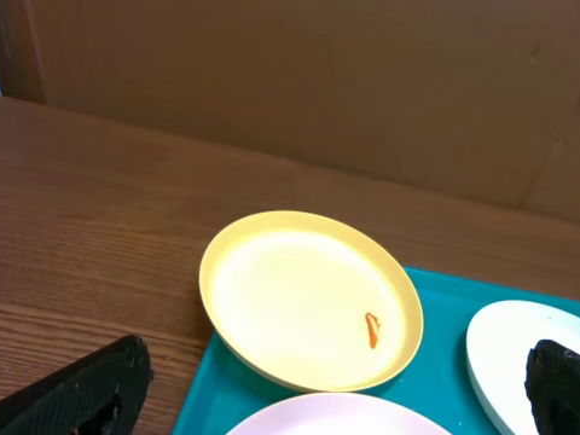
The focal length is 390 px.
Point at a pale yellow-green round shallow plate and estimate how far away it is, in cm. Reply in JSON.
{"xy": [311, 301], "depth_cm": 33.4}
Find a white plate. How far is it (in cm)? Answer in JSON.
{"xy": [510, 324], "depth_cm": 36.1}
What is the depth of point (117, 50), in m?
0.557
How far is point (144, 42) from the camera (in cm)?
54.9
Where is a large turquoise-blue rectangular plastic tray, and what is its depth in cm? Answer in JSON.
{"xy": [231, 392], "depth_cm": 25.8}
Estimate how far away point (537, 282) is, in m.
0.466
